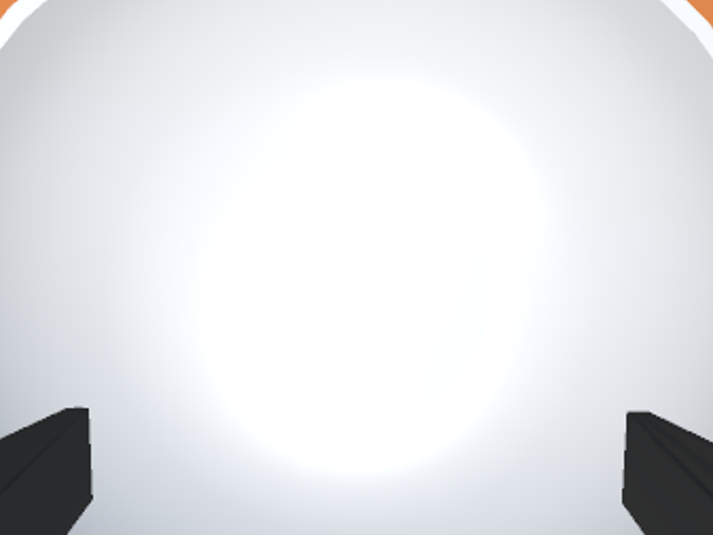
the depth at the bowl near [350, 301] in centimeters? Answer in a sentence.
From where the picture was taken, the bowl near [350, 301] is about 20.1 cm away.
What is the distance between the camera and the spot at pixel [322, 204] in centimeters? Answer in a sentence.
As far as I can tell, the spot at pixel [322, 204] is 19.7 cm from the camera.
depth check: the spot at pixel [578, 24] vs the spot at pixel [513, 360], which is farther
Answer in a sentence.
Of the spot at pixel [578, 24] and the spot at pixel [513, 360], the more distant from the viewpoint is the spot at pixel [513, 360].
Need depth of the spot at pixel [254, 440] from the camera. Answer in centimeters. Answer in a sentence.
The spot at pixel [254, 440] appears at a camera distance of 20.5 cm.
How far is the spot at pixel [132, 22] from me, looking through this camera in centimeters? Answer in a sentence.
Along the camera's viewing axis, the spot at pixel [132, 22] is 15.9 cm out.
